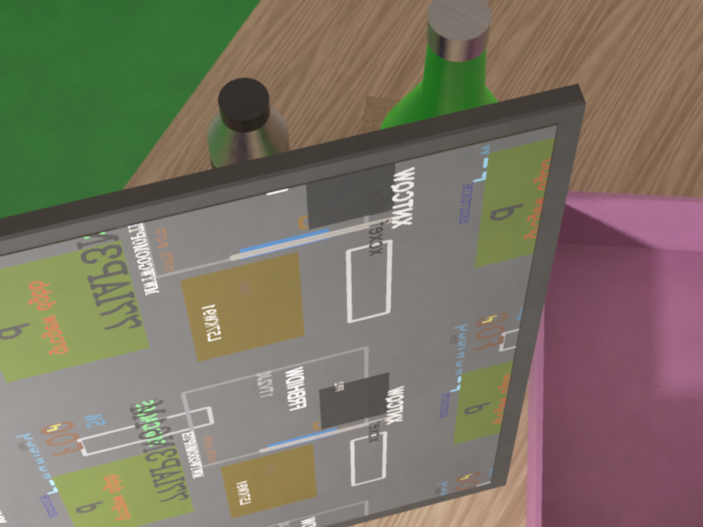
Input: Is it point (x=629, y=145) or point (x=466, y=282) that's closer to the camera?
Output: point (x=466, y=282)
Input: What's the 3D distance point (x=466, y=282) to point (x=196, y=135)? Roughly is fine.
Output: 520 mm
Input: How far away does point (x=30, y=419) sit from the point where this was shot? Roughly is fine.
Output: 614 mm
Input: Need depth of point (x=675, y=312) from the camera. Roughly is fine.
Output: 1034 mm
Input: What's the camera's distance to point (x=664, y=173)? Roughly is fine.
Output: 1085 mm
